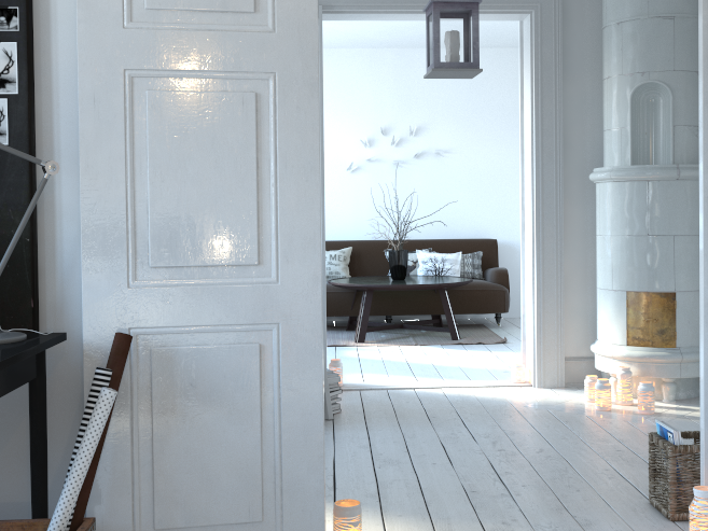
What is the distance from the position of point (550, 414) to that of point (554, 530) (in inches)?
75.4

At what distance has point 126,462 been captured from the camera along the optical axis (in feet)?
8.86

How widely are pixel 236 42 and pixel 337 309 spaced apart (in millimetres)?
6292

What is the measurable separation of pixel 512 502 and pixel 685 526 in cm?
63

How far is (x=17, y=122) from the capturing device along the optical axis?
2.75 metres

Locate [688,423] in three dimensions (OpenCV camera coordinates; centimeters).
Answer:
(170, 81, 483)

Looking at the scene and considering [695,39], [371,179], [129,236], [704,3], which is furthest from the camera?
[371,179]

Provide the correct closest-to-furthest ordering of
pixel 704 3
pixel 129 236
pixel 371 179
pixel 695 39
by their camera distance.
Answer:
1. pixel 129 236
2. pixel 704 3
3. pixel 695 39
4. pixel 371 179

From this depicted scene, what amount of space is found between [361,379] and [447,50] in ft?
9.07

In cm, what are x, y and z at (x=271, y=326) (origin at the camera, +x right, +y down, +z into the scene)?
(-24, 18, 276)

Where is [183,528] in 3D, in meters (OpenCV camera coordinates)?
(-0.48, 0.74, 2.75)

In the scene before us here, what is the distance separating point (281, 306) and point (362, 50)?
24.2 ft

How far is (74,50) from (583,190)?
3.84m

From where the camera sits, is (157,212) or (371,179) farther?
(371,179)

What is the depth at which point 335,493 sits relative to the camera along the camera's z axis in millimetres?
3806

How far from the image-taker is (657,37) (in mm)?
5306

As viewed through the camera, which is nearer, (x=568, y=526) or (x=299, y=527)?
(x=299, y=527)

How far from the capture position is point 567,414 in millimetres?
5114

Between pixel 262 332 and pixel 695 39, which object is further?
pixel 695 39

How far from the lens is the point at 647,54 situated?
5.33m

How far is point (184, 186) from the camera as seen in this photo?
269 centimetres

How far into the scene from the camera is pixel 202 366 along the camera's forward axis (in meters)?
2.72

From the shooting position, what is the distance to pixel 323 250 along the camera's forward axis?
5785 mm
